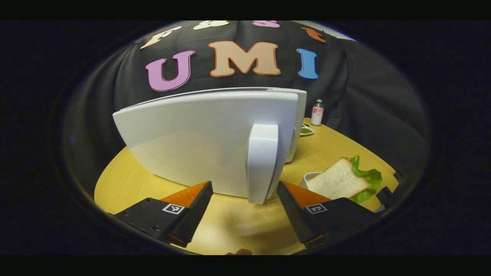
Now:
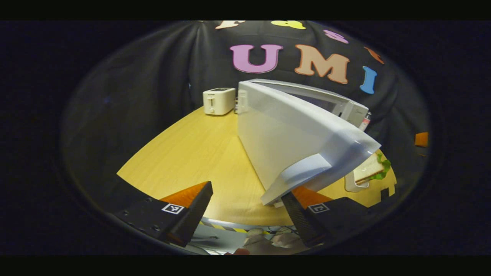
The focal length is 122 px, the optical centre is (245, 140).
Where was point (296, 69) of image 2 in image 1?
[211, 73]
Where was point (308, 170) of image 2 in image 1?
moved
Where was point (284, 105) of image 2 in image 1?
moved
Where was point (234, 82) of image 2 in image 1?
hidden
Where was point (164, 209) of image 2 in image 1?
on the gripper
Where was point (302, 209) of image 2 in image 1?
on the gripper
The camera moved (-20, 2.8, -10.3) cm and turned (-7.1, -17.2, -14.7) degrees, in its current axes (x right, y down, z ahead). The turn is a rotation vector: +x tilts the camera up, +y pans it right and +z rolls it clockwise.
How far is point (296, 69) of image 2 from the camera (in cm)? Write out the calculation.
Match in image 1: (211, 73)
Lens distortion: too large to triangulate
Depth by eye ≈ 55.0 cm
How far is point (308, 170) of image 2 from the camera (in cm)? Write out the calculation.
Match in image 1: it moved, so can't triangulate
Depth by eye ≈ 9.4 cm
